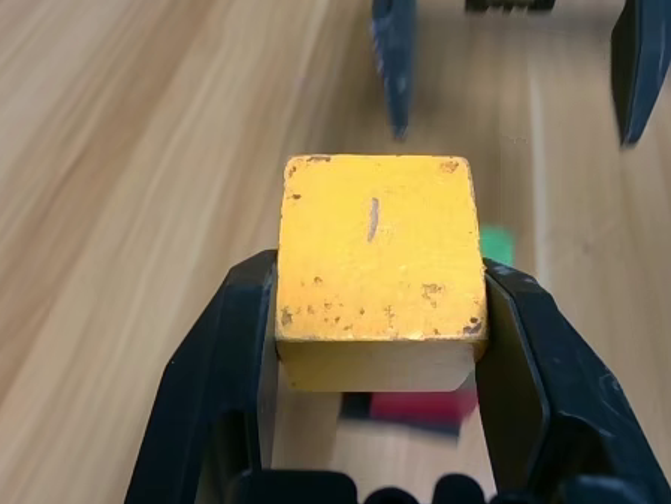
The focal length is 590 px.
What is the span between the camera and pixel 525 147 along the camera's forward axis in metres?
0.325

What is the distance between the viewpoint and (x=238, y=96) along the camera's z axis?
1.142ft

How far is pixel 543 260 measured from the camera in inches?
11.01

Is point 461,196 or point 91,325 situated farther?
point 91,325

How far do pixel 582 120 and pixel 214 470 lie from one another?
0.325 metres

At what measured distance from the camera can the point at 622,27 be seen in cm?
20.6

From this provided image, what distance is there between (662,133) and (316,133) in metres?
0.197

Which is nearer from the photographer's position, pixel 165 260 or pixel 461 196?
pixel 461 196

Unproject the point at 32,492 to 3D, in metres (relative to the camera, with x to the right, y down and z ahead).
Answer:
(-0.110, 0.088, 0.214)

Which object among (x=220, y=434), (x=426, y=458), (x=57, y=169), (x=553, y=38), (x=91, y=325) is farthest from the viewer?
(x=553, y=38)

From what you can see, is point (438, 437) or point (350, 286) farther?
point (438, 437)

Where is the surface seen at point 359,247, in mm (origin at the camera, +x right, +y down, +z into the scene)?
(5, -1, 113)

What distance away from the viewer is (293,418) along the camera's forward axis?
233mm

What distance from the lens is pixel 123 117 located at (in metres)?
0.336

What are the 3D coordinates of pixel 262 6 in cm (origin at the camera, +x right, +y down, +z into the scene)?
(-5.0, -16.9, 40.5)

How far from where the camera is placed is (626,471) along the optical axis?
0.231 ft

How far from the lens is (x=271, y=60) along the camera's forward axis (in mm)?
369

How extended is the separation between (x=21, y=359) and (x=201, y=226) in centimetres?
9.7

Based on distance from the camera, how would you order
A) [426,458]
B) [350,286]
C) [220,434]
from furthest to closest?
1. [426,458]
2. [350,286]
3. [220,434]

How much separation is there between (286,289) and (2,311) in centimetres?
20.3

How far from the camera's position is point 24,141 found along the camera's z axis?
1.060 feet

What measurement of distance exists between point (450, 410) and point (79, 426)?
0.145m

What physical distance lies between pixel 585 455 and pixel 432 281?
4.2 centimetres
